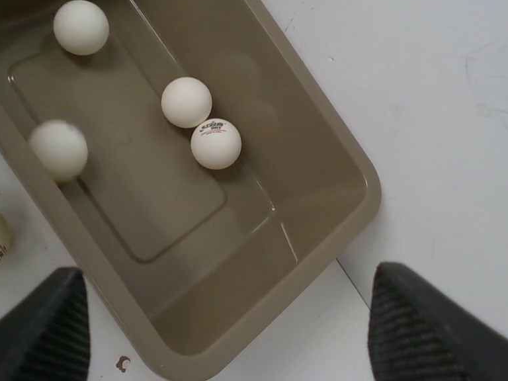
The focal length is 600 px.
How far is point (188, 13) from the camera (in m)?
0.482
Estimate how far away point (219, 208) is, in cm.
48.1
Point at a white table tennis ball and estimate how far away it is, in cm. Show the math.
Location: (82, 28)
Edge pixels: (53, 27), (108, 27)
Apparent size = 108 - 53 = 55 px
True size ~ 4.0 cm
Distance from the camera = focal length * true size / apparent size = 600 * 4.0 / 55 = 43.6 cm
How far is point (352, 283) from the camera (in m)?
0.525
